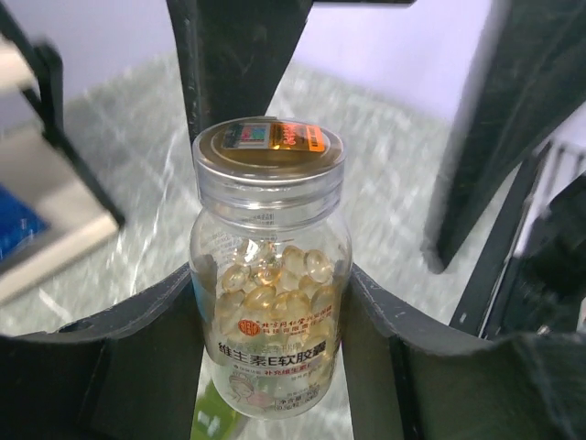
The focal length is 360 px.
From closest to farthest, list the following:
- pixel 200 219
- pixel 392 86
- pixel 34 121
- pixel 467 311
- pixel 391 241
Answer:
pixel 200 219 < pixel 467 311 < pixel 391 241 < pixel 34 121 < pixel 392 86

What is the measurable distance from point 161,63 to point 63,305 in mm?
527

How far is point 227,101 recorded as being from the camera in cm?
10.7

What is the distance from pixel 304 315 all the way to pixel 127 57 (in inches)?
29.85

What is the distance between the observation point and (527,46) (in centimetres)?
5.9

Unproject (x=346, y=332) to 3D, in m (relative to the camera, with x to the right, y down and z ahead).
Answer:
(0.019, 0.037, 0.121)

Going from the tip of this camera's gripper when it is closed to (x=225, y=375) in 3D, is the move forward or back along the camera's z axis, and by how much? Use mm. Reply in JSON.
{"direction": "back", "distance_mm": 33}

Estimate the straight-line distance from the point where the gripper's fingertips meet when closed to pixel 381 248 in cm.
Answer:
32.6

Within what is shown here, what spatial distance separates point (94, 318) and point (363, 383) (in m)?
0.069

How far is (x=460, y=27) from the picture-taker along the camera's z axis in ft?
1.846

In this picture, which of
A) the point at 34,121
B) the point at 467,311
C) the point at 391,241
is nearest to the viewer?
the point at 467,311

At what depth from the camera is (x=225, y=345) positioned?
0.108 metres

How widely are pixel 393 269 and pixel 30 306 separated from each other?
41.3 centimetres

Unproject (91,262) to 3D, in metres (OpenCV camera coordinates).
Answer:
(-0.240, 0.048, 0.425)

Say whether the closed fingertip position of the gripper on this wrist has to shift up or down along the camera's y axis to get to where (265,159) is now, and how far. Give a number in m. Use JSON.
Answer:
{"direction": "up", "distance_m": 0.032}

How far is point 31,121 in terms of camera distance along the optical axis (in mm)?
593

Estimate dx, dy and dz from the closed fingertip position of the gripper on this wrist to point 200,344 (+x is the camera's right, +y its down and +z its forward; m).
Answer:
(-0.026, 0.025, -0.025)

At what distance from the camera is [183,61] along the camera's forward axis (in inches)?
3.88

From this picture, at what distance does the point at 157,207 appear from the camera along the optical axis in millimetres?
482

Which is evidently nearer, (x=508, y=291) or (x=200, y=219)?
(x=200, y=219)

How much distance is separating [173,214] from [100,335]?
42.6 cm

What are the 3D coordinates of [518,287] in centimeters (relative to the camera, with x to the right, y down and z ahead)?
(26.9, 7.7, 42.0)

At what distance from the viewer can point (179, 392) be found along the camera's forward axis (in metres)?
0.102

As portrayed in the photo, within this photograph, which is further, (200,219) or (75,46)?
(75,46)

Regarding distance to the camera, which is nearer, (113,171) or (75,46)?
(113,171)

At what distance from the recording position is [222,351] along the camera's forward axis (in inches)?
4.35

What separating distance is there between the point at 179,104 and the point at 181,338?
1.984 feet
